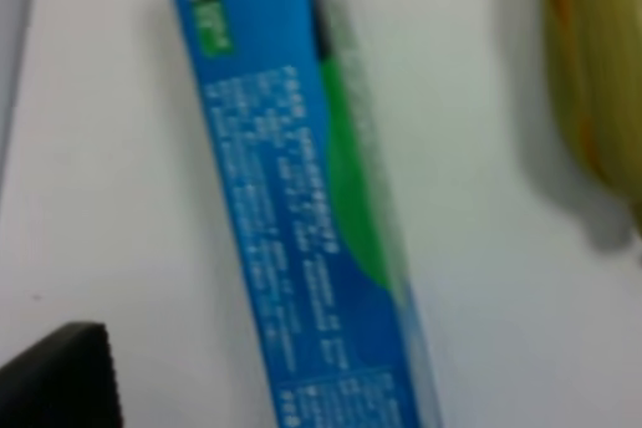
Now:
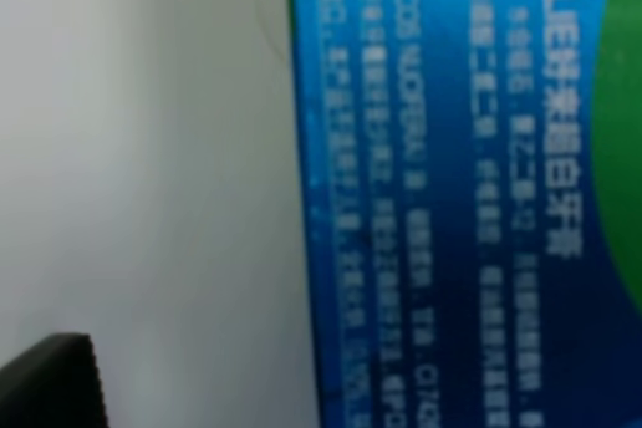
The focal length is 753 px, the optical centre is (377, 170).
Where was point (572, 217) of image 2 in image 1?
[332, 237]
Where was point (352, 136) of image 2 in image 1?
[248, 219]
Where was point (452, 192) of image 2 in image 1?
[287, 234]
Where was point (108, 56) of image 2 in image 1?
[168, 190]
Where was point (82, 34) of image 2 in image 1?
[154, 182]
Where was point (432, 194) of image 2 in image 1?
[281, 236]
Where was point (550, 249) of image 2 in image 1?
[326, 250]
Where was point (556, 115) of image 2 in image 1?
[319, 201]
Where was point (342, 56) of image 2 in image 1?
[240, 191]
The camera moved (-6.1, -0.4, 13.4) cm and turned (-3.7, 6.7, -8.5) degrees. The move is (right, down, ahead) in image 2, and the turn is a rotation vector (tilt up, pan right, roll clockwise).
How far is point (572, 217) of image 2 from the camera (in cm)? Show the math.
In image 1: (332, 237)
Lens distortion: small
Without the rotation = (332, 237) rotated by (3.7, -6.7, 8.5) degrees = (237, 175)
Shift in x = 237 − 572 = -335 px
Pixels from centre = 237 − 377 = -140 px
Depth = (focal length × move right − pixels from centre × move ahead) / shift = (753 × (-6.1) − (-140) × 13.4) / (-335) = (-4593.3 − (-1876)) / (-335) = -2717.3 / (-335) = 8.1 cm
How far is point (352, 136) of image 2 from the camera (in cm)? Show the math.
In image 1: (248, 219)
Lens distortion: small
Without the rotation = (248, 219) rotated by (3.7, -6.7, 8.5) degrees = (153, 144)
Shift in x = 153 − 352 = -199 px
Pixels from centre = 153 − 377 = -224 px
Depth = (focal length × move right − pixels from centre × move ahead) / shift = (753 × (-6.1) − (-224) × 13.4) / (-199) = (-4593.3 − (-3001.6)) / (-199) = -1591.7 / (-199) = 8.0 cm
